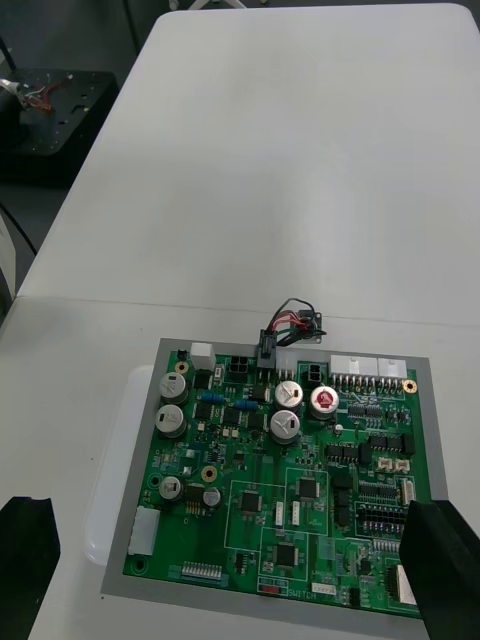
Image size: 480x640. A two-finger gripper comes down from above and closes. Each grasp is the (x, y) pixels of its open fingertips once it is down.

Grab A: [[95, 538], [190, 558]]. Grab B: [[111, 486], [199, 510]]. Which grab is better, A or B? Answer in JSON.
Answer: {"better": "A", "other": "slips"}

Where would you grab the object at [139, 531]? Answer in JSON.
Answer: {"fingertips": [[116, 526], [175, 534]]}

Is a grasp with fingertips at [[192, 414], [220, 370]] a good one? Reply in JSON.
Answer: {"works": false, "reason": "finger_hits_object"}

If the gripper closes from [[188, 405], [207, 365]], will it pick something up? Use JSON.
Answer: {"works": false, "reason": "finger_hits_object"}

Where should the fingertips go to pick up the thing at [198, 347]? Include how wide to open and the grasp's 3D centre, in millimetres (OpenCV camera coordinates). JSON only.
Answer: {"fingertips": [[195, 385], [222, 343]], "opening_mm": 36, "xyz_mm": [-17, 30, 277]}

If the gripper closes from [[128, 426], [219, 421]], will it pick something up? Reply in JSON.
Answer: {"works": true}

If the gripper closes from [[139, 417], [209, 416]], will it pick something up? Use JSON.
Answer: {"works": true}

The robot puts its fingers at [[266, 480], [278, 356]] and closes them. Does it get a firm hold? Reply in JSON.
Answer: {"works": false, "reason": "blocked"}

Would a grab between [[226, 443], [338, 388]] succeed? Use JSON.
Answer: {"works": false, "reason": "blocked"}

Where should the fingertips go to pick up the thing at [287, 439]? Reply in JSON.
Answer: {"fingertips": [[282, 379], [287, 455]]}

